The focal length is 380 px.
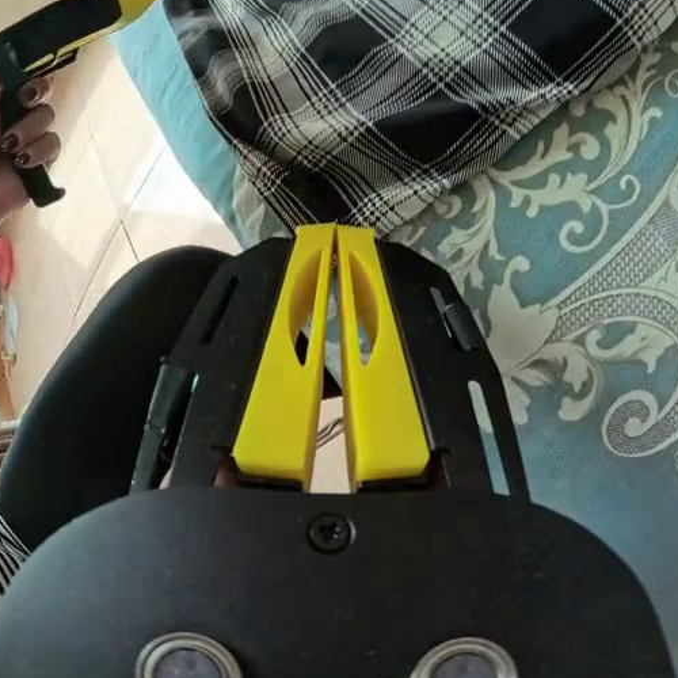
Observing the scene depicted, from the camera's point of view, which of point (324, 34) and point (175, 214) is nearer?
point (324, 34)

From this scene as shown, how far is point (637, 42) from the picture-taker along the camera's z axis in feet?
0.40

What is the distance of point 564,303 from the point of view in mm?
185

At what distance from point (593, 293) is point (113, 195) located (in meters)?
1.83

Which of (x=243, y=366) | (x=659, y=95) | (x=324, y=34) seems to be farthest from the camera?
(x=324, y=34)

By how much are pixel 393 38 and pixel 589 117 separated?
0.410 ft

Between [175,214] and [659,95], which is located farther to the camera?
[175,214]

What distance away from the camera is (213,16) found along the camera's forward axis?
23.2 cm

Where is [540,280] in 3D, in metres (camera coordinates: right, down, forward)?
(0.109, -0.027, 0.190)

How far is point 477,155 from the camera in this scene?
0.19 meters

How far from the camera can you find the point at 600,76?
143 millimetres

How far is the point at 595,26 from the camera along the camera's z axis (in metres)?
0.12

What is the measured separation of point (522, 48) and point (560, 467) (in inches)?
9.07

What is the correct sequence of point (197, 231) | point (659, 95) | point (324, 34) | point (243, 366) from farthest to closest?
point (197, 231), point (324, 34), point (659, 95), point (243, 366)

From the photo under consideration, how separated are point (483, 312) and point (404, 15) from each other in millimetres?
185

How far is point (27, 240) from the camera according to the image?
7.133ft

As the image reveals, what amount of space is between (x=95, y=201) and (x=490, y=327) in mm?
1962

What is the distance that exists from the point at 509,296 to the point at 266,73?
0.22 m

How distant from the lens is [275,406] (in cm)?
7.4

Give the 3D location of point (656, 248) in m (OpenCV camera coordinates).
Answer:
(0.168, -0.036, 0.156)

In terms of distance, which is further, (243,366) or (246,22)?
(246,22)

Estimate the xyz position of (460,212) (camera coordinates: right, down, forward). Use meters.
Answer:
(0.071, -0.070, 0.204)

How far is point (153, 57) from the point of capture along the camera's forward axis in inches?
10.39
